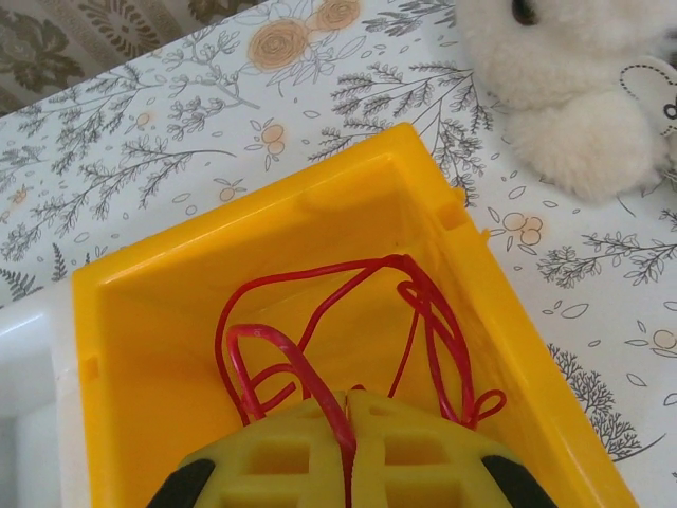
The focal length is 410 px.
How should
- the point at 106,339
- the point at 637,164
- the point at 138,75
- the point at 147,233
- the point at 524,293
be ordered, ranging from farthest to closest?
the point at 138,75
the point at 147,233
the point at 524,293
the point at 637,164
the point at 106,339

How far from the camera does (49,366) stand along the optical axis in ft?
0.541

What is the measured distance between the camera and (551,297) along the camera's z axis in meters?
0.171

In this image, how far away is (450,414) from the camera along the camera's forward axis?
159mm

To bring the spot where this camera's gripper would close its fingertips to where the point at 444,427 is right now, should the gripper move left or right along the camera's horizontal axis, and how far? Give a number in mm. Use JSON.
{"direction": "right", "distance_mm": 17}

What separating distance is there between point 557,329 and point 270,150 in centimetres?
16.7

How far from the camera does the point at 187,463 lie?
6.3 centimetres

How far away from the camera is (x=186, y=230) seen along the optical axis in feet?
0.427

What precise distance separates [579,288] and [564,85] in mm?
80

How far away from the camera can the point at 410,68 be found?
224mm

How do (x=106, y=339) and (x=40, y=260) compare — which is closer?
(x=106, y=339)

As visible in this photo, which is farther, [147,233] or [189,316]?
[147,233]

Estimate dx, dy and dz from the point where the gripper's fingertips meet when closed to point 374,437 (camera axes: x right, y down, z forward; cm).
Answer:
(0.4, -0.4, -2.3)

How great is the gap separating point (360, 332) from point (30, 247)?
0.702 feet

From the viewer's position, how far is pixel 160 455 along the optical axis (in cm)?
12.3

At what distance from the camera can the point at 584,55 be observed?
142 mm

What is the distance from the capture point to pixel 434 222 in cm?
11.4

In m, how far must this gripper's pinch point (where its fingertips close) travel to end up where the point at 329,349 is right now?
0.091

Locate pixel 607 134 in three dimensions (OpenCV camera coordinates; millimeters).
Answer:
(98, -44, 150)

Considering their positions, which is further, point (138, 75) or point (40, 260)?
point (138, 75)

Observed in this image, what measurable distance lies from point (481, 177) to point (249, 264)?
0.117 metres

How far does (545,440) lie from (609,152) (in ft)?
0.372

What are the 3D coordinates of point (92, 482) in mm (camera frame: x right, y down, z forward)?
(-66, 61, 109)

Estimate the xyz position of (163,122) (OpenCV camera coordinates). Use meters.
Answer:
(-0.111, -0.082, 0.257)

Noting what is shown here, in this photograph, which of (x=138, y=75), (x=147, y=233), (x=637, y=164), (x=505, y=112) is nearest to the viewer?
(x=637, y=164)

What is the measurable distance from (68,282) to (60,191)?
0.527 feet

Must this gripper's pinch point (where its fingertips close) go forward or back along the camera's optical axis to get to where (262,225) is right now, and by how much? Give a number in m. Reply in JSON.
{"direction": "forward", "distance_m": 0.038}
